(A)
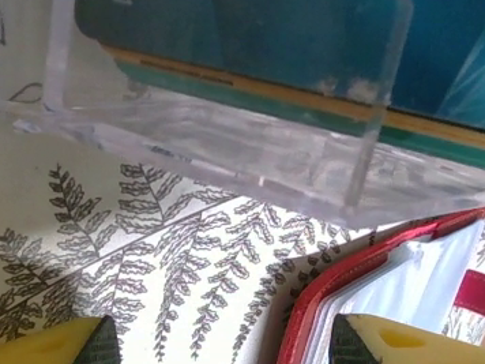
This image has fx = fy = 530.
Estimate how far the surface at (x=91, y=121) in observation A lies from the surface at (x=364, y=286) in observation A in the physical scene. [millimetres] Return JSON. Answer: {"answer_mm": 109}
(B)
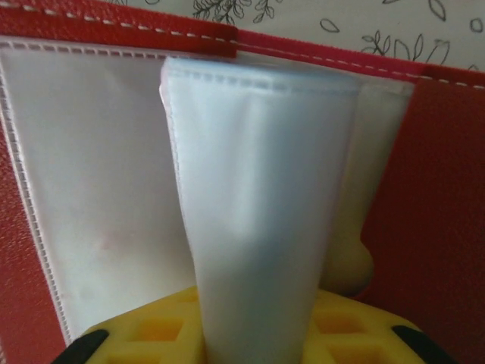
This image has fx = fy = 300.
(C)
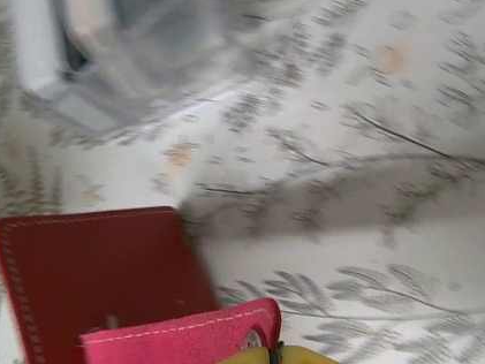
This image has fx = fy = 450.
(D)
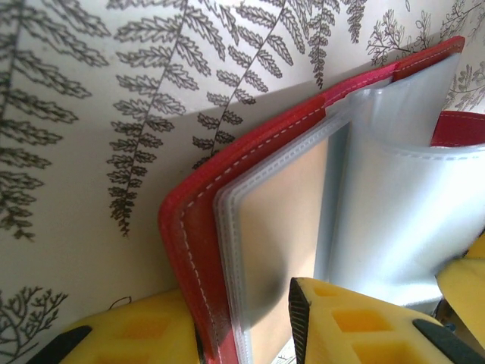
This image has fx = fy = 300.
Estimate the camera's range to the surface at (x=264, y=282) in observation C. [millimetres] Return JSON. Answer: {"answer_mm": 176}
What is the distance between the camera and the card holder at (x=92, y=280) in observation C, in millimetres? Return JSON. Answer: {"answer_mm": 146}
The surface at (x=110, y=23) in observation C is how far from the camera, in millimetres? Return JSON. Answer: {"answer_mm": 136}
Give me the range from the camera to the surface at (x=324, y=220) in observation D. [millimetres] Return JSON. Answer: {"answer_mm": 101}
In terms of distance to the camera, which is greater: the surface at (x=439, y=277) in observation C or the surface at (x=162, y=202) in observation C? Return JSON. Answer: {"answer": "surface at (x=162, y=202) in observation C"}
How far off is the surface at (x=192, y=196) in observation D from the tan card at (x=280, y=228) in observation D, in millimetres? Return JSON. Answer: {"answer_mm": 31}
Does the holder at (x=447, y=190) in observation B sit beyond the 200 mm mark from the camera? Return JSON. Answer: {"answer": false}
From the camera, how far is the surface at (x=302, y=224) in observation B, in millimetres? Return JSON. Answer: {"answer_mm": 54}
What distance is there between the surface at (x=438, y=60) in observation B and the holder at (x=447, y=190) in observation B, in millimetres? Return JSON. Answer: {"answer_mm": 31}
